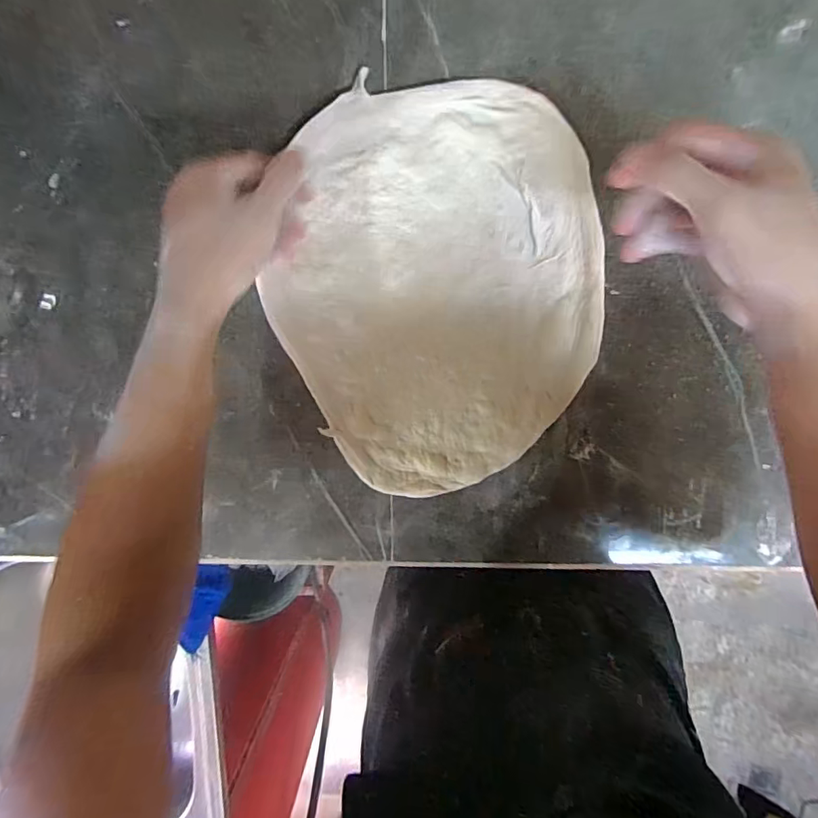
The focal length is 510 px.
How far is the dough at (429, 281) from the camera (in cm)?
45.5
